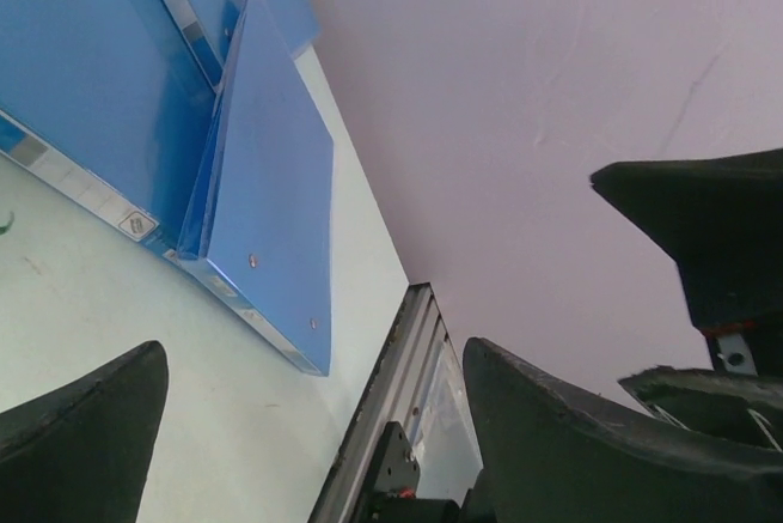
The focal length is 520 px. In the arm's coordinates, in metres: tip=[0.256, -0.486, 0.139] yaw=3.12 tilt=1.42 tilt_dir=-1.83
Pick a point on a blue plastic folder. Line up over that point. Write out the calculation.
Blue plastic folder: at (67, 78)
Spot straight below the gripper: (55, 397)
Gap right in the image ≈ -0.037 m (measured in the arm's xy plane; from this camera angle, the point appears right of the landing spot)
Gap up in the image ≈ 0.132 m
Image right, in the arm's axes = (cos(yaw), sin(yaw)) = (cos(3.12), sin(3.12)) = (-1.000, 0.022)
Image up, in the arm's axes = (-sin(yaw), cos(yaw)) = (-0.022, -1.000)
Move = gap right × image right + gap up × image up = -0.037 × (-1.000, 0.022) + 0.132 × (-0.022, -1.000) = (0.034, -0.133) m
Target = tip + move = (0.256, -0.486) + (0.034, -0.133) = (0.290, -0.619) m
Length of the move = √(0.034² + (-0.133)²) = 0.137 m
Lined up before the move (within 0.02 m)? 0.137 ≥ 0.02, so no
